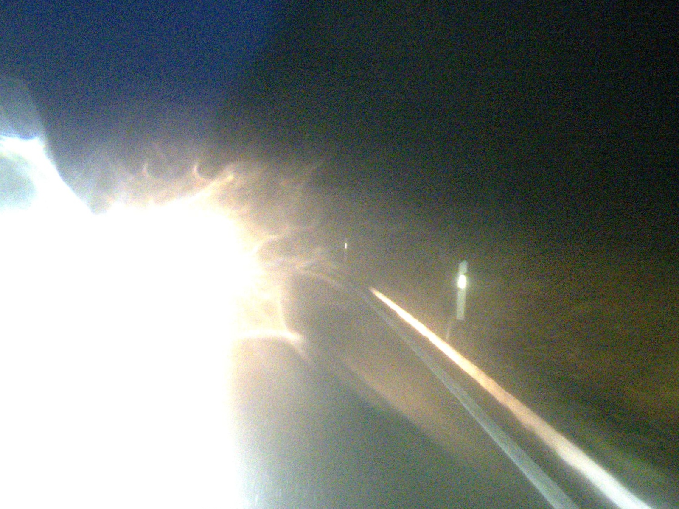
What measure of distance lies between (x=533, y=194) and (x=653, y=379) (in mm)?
23659

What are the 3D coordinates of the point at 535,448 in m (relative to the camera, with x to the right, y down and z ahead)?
(1.34, 1.32, 9.97)

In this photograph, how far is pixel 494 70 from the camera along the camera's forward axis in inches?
1515

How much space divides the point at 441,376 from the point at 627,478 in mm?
6811

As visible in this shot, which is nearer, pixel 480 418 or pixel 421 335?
pixel 480 418

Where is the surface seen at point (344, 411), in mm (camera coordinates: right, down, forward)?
(44, 1349, 12615)

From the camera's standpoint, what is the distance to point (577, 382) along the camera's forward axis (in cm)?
1418

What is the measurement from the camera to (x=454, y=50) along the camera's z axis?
45927mm

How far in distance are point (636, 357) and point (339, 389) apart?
3.30m

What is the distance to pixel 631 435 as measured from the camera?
34.4 ft

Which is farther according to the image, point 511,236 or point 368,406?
point 511,236

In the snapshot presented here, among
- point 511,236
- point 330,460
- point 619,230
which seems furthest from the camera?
point 511,236

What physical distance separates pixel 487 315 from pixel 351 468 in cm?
1612

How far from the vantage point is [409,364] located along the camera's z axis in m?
16.9

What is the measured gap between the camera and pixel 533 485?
887cm

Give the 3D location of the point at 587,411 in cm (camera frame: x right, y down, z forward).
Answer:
(196, 123, 1151)

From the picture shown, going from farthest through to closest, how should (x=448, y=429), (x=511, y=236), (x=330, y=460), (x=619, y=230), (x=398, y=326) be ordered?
1. (x=511, y=236)
2. (x=619, y=230)
3. (x=398, y=326)
4. (x=448, y=429)
5. (x=330, y=460)

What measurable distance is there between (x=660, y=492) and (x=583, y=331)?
11517 mm

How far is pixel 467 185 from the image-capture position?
46.0 m

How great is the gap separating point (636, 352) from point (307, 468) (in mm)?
6711

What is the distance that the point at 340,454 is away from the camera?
998 cm

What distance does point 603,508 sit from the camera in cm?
799

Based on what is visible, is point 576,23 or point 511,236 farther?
point 511,236
